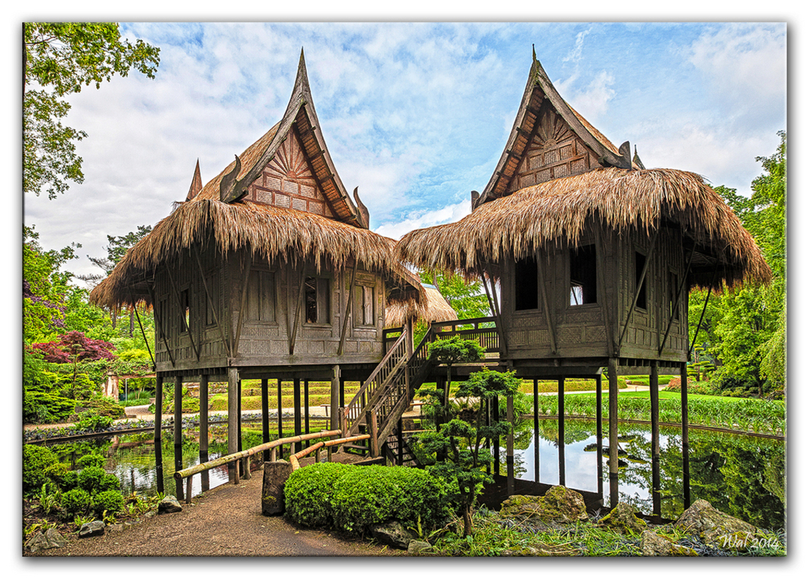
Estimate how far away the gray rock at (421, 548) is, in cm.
519.5
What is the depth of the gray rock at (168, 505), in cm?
649.2
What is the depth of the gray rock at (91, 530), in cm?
554.3
